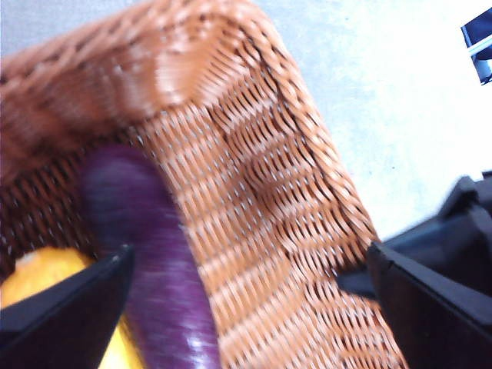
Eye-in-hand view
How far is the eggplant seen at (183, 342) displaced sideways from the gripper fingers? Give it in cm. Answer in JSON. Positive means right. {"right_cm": -1.3}
